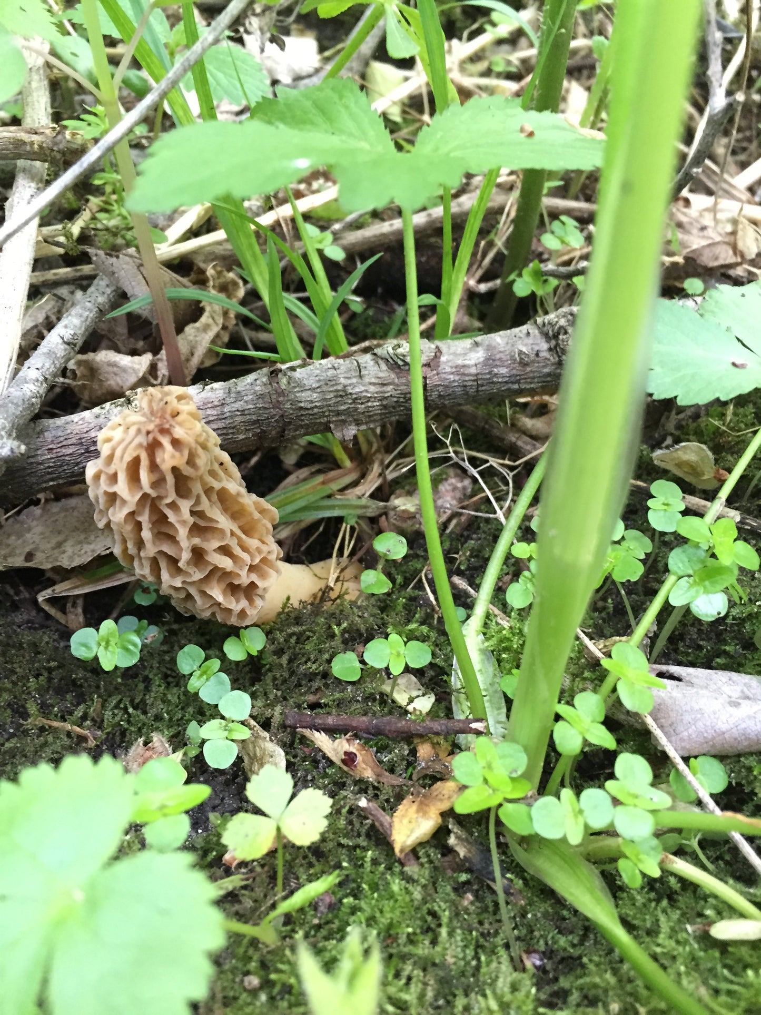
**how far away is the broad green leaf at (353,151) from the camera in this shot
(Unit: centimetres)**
I'd estimate 17 cm.

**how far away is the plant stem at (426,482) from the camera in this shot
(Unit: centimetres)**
I'd estimate 19 cm.

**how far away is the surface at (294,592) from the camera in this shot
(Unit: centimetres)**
I'd estimate 27 cm.

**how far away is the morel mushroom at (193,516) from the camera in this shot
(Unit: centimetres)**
I'd estimate 23 cm.

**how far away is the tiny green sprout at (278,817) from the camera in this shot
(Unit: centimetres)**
I'd estimate 18 cm.

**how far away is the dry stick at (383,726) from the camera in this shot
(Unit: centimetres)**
I'd estimate 21 cm.

